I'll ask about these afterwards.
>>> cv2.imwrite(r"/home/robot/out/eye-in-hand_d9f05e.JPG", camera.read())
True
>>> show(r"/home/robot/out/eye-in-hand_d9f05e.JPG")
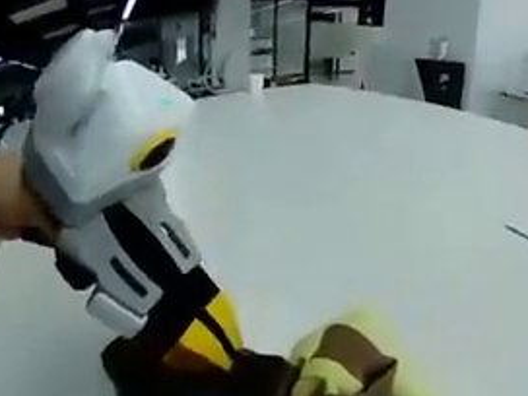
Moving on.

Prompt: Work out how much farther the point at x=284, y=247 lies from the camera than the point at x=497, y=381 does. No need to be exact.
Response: 185 millimeters

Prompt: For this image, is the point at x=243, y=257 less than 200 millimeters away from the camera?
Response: no

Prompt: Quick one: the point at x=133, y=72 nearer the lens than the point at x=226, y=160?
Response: yes

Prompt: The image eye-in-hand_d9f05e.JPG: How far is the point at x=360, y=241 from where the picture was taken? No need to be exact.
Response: 372 millimeters

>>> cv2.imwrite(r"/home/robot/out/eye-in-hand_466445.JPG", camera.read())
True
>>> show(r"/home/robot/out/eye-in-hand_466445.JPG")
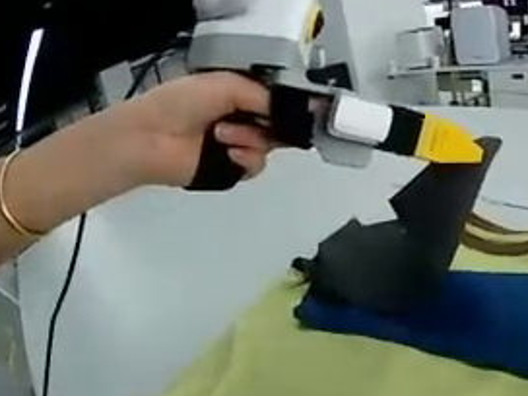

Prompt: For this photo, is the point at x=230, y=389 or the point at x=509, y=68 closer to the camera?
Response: the point at x=230, y=389

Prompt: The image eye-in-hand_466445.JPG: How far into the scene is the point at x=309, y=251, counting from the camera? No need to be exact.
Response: 493 millimeters

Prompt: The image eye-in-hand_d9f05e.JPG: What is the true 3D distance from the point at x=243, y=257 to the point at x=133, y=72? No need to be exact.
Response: 219 millimeters

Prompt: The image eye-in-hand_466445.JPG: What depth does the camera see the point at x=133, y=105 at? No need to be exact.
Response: 221 millimeters

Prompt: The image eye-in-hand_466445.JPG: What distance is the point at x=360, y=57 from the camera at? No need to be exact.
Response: 2824 millimeters

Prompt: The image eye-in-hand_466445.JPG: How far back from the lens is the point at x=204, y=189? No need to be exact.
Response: 252 millimeters

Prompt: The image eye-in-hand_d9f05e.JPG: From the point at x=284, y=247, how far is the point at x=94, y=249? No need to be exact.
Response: 211 millimeters

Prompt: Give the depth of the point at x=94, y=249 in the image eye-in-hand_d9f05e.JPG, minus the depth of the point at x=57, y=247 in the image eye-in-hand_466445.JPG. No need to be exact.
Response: -1013 millimeters

